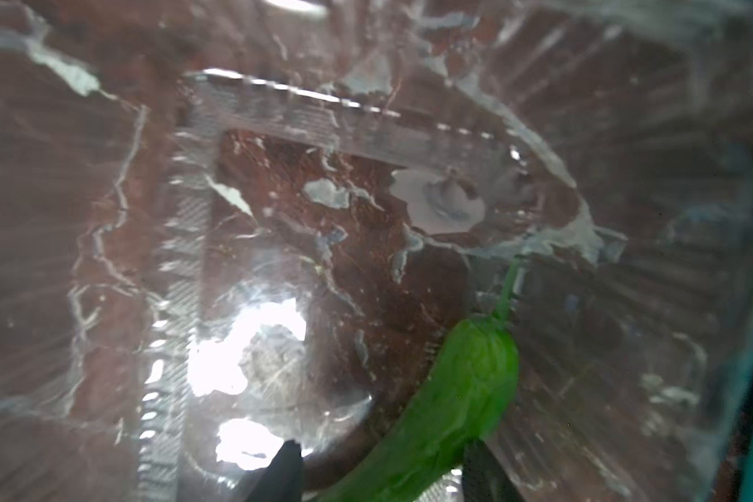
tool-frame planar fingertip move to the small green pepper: 0.8 inches to the right, 0.3 inches up
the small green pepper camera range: 4.0 inches
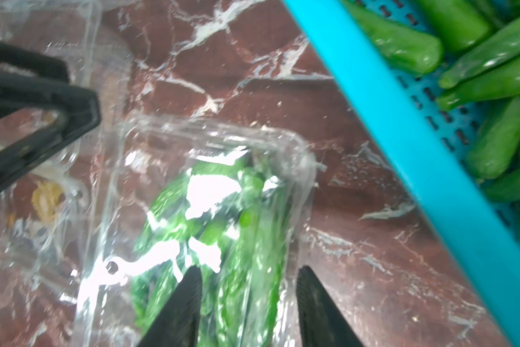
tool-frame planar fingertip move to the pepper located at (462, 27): 4.6 inches to the right, 3.2 inches up
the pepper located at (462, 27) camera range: 5.2 inches
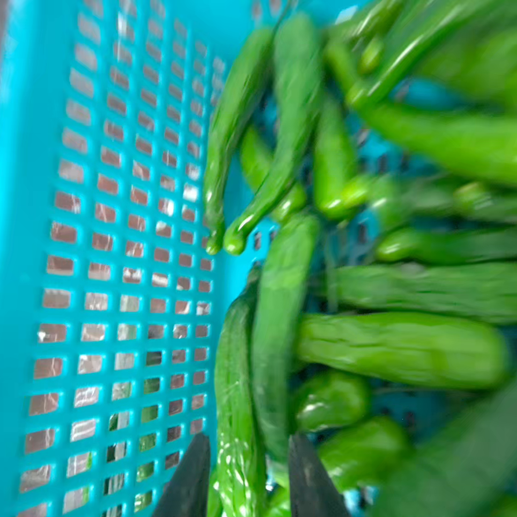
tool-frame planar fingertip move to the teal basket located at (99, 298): 2.4 inches to the left, 0.9 inches up
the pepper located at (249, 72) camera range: 5.8 inches
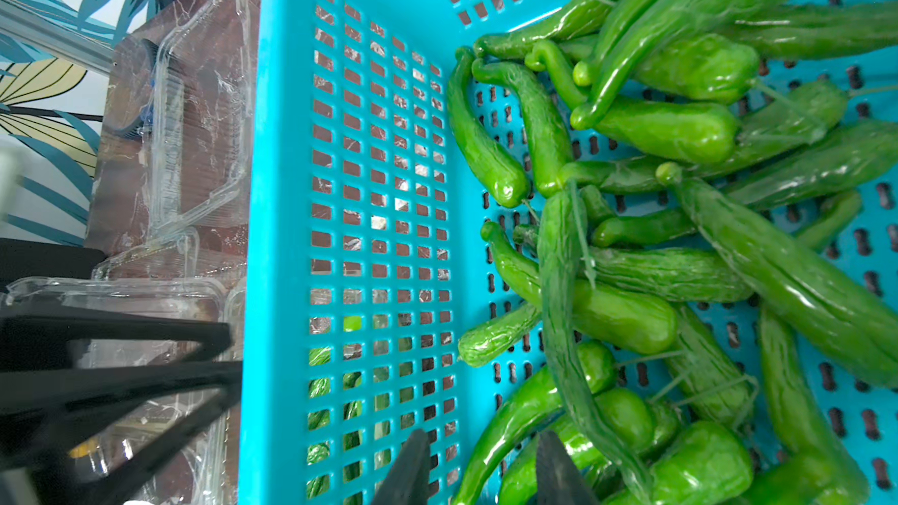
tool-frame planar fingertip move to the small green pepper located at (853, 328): 4.5 inches to the right, 0.8 inches up
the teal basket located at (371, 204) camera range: 6.4 inches
